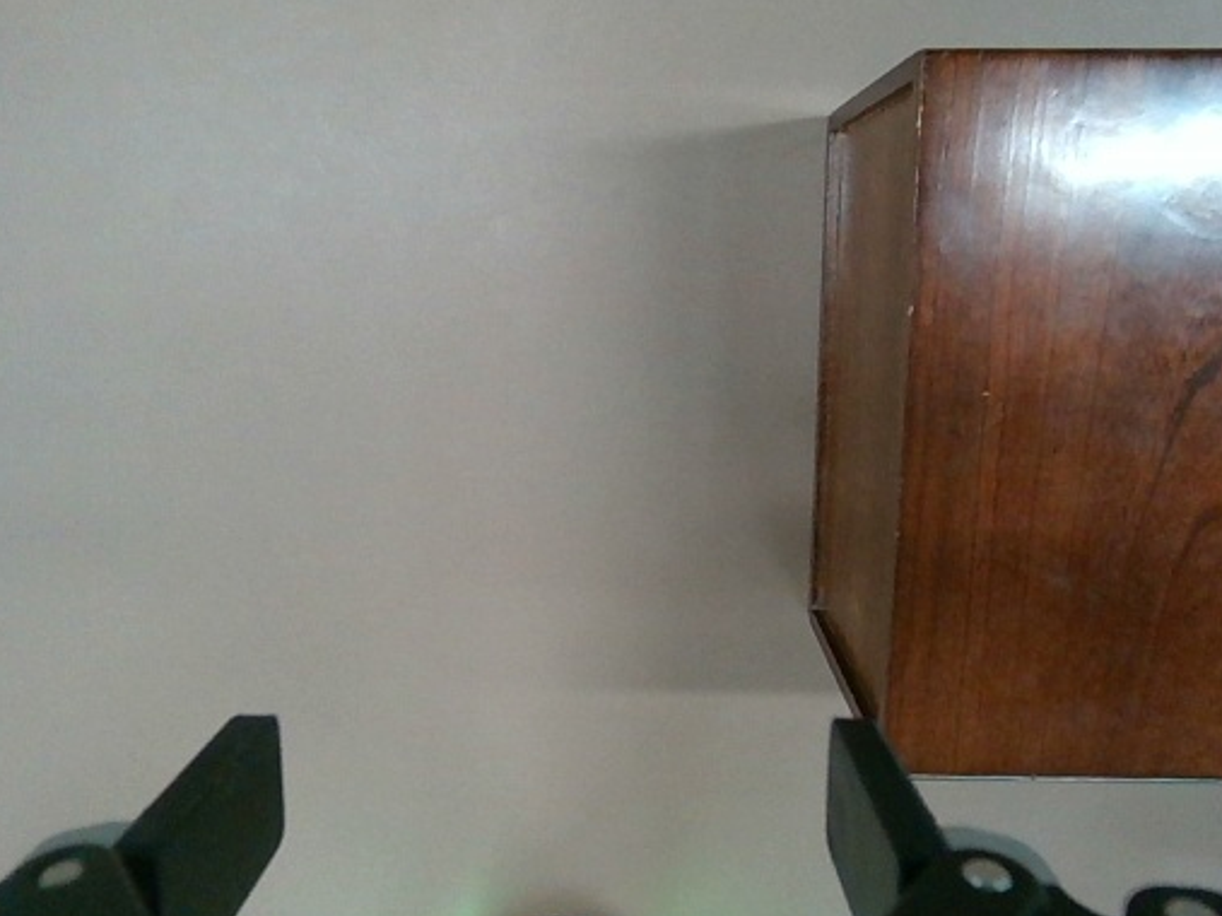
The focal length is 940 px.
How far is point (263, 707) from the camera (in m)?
0.697
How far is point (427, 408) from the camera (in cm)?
65.4
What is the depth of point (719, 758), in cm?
69.1
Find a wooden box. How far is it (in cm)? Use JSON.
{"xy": [1095, 507], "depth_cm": 43.5}
